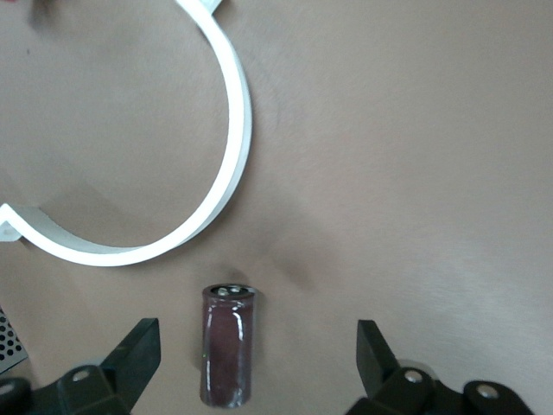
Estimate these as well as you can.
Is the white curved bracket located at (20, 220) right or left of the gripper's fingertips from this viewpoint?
Left.

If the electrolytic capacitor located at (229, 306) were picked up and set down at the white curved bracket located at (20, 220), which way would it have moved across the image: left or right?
Left.

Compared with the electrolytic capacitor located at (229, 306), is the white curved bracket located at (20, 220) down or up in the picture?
Up.

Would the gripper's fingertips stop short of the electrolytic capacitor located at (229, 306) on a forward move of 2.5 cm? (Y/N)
N.

